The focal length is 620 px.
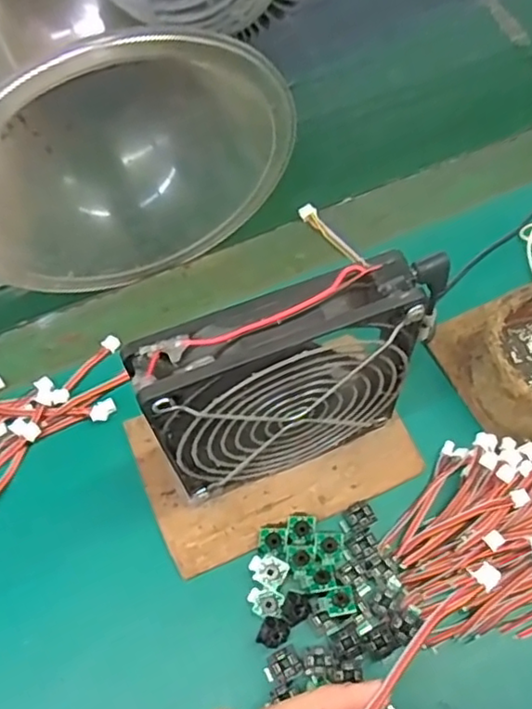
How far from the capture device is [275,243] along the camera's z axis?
1.391 feet

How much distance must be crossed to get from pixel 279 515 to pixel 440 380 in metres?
0.126

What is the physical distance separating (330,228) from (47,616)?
0.289 metres

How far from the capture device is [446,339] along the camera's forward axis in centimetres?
37.6

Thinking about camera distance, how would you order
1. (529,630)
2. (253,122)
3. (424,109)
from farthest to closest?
(424,109), (253,122), (529,630)

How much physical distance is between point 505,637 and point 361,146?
0.343 metres

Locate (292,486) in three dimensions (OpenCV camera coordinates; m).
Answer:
(0.015, 0.073, 0.332)

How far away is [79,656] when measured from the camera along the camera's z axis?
296 mm

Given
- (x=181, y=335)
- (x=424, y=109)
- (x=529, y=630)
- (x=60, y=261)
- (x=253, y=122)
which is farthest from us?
(x=424, y=109)

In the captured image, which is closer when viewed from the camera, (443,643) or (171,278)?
(443,643)

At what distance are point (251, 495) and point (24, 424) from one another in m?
0.134

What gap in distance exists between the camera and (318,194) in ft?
1.480

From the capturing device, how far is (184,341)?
0.241 m

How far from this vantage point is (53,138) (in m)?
0.381

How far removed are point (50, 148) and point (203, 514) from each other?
220 millimetres

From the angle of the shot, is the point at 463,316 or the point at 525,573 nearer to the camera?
the point at 525,573

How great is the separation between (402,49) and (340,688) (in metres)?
0.487

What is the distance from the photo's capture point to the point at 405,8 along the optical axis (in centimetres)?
53.9

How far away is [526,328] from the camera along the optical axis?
0.374 metres

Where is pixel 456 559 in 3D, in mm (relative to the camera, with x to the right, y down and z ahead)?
(95, 102, 291)

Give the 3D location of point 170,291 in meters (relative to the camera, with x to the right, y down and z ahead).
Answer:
(-0.058, -0.036, 0.406)

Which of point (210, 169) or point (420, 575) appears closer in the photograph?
point (420, 575)

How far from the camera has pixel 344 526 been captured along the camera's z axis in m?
0.319
